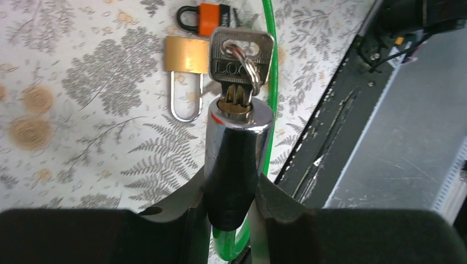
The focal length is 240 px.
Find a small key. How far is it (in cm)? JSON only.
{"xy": [229, 72], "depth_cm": 7.1}
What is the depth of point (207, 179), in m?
0.089
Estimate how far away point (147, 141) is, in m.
0.326
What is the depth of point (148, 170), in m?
0.331
